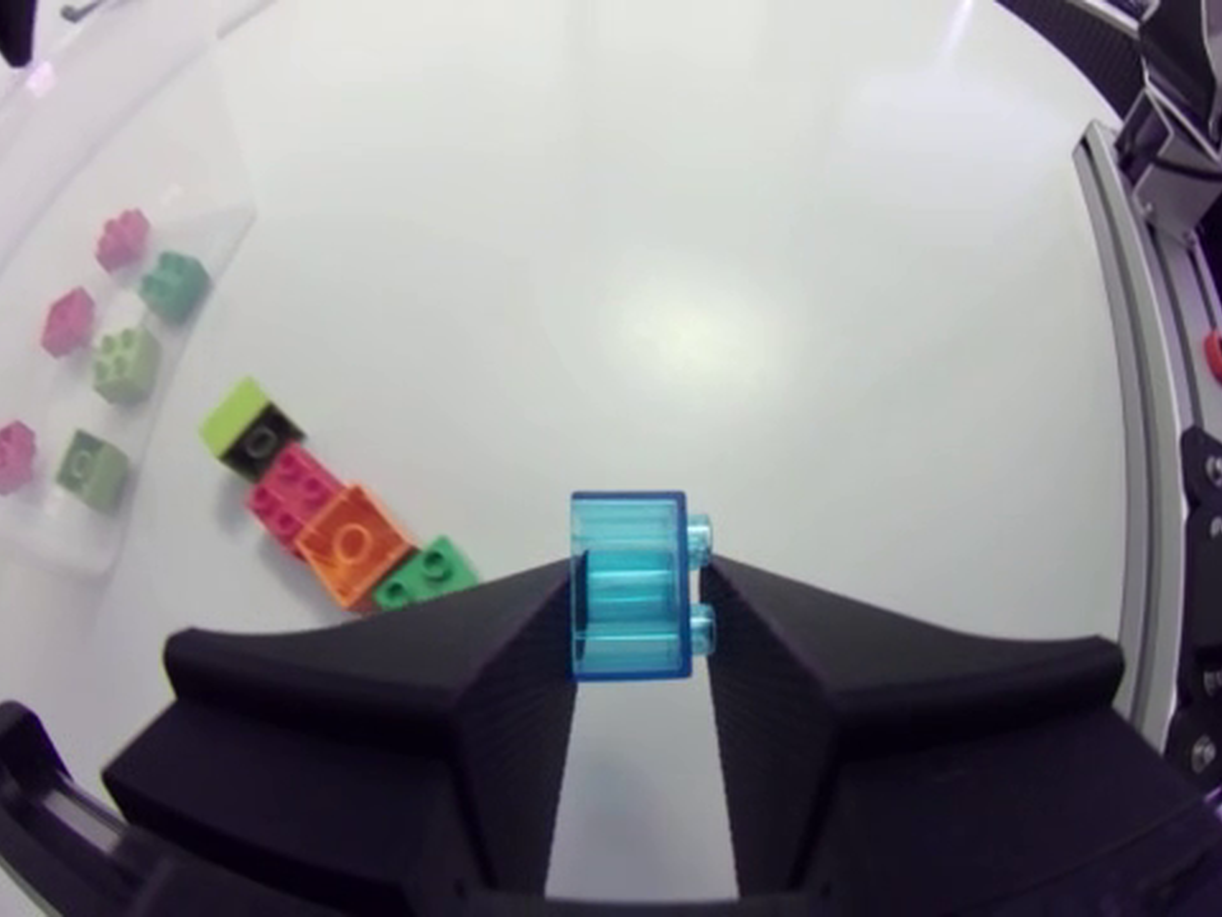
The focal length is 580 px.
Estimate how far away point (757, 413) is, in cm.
21.5
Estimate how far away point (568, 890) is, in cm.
13.6
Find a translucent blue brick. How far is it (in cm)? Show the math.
Position in the image: (627, 587)
Edge pixels: (636, 492), (636, 681)
Apparent span = 681 − 492 = 189 px
Real span ≈ 3.3 cm
Depth = focal length × real span / apparent span = 580 × 3.3 / 189 = 10.1 cm
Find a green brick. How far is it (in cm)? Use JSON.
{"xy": [426, 574], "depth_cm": 16.3}
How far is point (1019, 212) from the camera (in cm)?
28.0
